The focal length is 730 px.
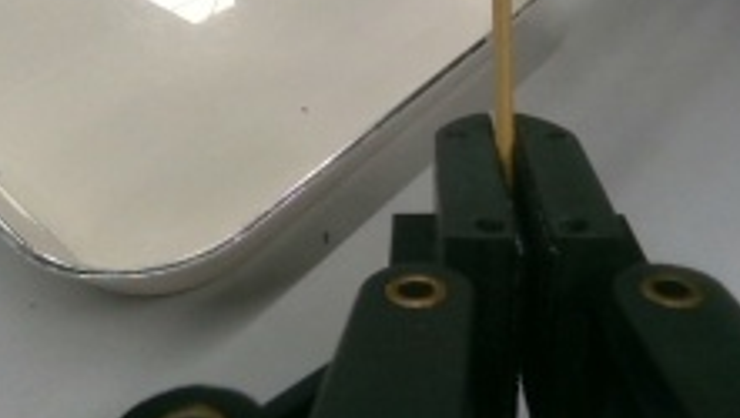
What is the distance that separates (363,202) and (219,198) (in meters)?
0.03

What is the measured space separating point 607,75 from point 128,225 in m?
0.12

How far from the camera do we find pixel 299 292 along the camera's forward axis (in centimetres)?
14.9

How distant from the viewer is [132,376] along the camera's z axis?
0.457 ft

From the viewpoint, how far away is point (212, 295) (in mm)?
149

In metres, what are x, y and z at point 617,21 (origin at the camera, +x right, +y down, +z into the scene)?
(0.072, -0.054, 0.202)

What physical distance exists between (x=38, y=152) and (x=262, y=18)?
2.62 inches

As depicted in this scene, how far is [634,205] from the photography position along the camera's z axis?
16.2 centimetres

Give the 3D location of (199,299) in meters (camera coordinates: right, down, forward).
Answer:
(-0.033, 0.017, 0.149)

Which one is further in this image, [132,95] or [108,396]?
[132,95]

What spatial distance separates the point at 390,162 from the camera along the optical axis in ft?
0.56

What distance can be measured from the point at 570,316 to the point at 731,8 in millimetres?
174

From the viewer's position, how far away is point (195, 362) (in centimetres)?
14.1

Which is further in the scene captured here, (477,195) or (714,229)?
(714,229)

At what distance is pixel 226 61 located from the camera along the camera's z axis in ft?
0.61

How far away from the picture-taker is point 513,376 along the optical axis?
0.08 metres

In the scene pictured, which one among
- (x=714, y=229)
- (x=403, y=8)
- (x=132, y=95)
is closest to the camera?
(x=714, y=229)

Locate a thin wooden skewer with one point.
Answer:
(503,45)
